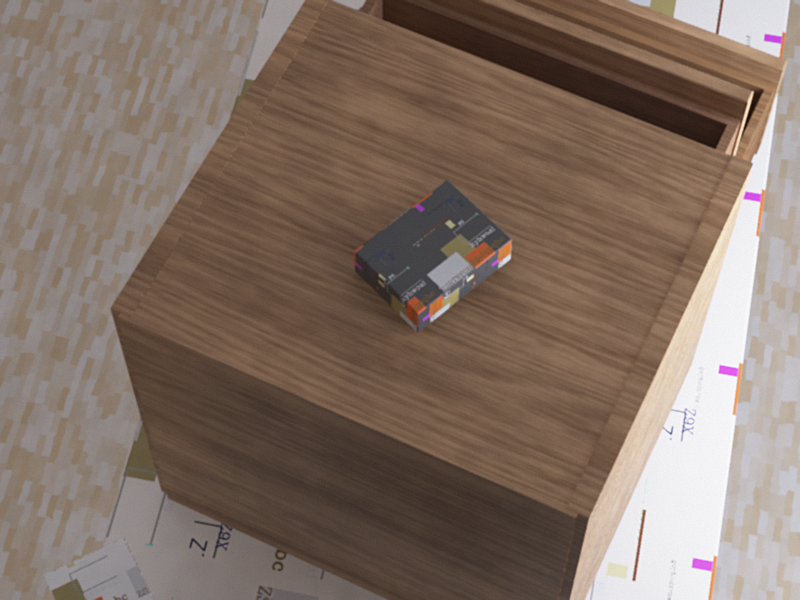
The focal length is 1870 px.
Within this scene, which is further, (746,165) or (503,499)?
(746,165)

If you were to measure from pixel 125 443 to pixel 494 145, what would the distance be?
103.9cm

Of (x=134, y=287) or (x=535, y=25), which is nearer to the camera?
(x=134, y=287)

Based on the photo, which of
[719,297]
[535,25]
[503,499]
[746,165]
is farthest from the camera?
[719,297]

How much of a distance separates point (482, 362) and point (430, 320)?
1.91 inches

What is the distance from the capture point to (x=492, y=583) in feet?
4.76

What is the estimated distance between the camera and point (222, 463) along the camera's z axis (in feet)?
4.94

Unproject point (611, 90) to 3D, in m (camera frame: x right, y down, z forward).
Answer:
(0.171, -0.170, 1.517)

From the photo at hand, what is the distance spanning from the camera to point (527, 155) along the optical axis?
1416 mm

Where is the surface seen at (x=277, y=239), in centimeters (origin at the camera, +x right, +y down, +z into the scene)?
(-9.0, -4.5, 138.0)

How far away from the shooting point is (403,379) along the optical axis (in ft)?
4.35

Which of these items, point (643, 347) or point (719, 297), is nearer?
point (643, 347)

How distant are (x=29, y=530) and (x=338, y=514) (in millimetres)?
892

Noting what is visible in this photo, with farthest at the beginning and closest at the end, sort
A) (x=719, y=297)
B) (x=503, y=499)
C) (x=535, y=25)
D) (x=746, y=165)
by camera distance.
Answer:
(x=719, y=297)
(x=535, y=25)
(x=746, y=165)
(x=503, y=499)

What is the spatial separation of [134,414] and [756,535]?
2.563ft

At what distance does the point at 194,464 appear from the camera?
1538 millimetres

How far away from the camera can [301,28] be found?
147.2 centimetres

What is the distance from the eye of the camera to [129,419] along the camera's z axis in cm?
234.2

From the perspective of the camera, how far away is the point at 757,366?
238.0 centimetres

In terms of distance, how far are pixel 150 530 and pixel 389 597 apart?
218 mm

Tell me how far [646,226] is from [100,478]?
110.5cm

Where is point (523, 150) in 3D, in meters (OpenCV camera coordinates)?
(0.094, -0.113, 1.418)

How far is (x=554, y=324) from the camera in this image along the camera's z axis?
134.6 cm
